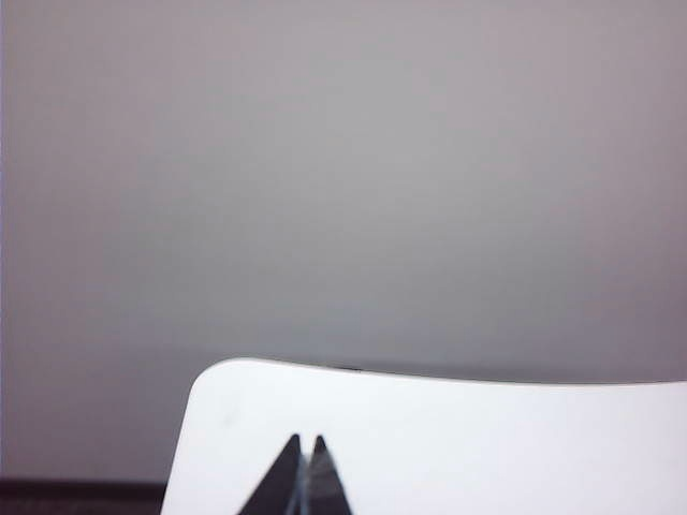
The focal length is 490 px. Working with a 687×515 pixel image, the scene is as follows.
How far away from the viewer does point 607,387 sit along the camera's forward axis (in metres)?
0.556

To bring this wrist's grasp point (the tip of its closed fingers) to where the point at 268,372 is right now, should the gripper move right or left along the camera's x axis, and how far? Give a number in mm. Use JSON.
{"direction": "left", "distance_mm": 77}

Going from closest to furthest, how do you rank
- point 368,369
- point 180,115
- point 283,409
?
point 283,409 < point 180,115 < point 368,369

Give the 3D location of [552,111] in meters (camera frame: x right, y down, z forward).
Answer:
(0.294, -0.218, 0.721)

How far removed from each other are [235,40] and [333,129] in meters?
0.171

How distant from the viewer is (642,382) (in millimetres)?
1009

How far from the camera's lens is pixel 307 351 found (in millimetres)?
908

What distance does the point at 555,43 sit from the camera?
0.673 metres

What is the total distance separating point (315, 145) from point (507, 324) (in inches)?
19.23

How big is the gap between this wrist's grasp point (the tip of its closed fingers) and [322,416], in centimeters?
37.7

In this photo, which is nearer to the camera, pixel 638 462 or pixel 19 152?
pixel 638 462

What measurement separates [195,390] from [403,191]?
17.35 inches

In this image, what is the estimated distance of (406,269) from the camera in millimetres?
833

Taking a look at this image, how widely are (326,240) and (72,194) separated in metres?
0.382

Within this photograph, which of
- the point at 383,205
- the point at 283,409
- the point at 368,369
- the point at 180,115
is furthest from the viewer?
the point at 368,369

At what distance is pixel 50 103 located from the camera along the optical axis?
65.3 cm

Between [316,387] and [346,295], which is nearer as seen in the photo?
[316,387]

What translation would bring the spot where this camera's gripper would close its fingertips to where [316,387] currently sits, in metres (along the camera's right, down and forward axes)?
(-0.027, 0.092, 0.395)

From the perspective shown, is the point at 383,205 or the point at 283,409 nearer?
the point at 283,409

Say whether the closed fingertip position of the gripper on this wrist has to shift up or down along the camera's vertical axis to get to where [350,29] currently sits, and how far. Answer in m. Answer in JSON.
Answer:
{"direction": "up", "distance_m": 0.338}

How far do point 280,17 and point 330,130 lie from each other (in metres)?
0.157

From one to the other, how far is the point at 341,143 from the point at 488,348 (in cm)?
49.0

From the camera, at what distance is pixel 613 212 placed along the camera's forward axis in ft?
2.669

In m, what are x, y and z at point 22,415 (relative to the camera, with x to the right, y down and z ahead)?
(-0.638, 0.303, 0.942)

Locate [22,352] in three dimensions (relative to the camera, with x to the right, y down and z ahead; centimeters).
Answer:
(-58.0, 16.5, 85.8)

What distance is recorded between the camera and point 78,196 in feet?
2.369

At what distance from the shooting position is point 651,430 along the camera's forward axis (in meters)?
0.501
